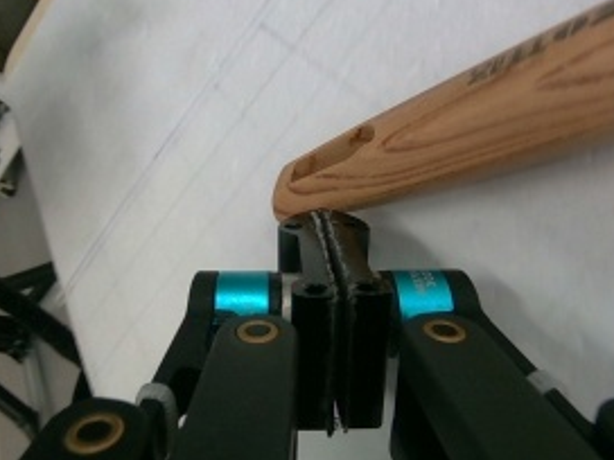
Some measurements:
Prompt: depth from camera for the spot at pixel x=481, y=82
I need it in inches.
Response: About 3.4 in.

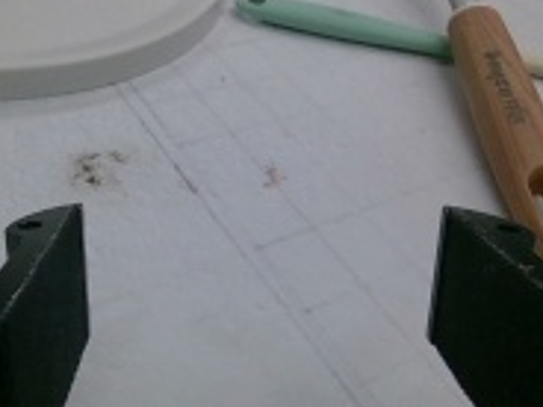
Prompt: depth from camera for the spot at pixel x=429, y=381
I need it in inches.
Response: About 6.5 in.

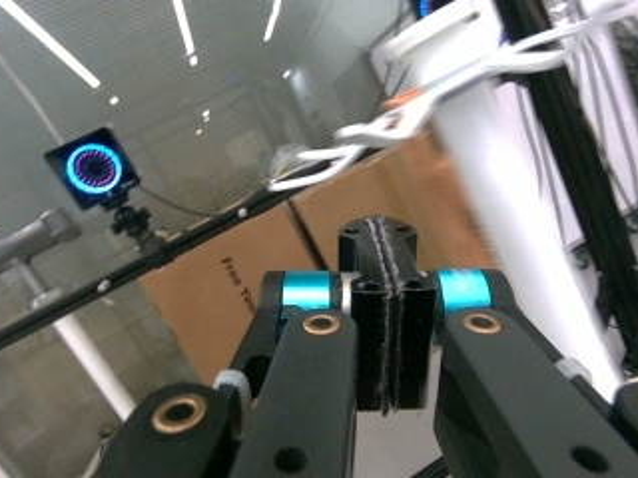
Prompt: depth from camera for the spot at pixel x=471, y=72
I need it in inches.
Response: About 4.3 in.

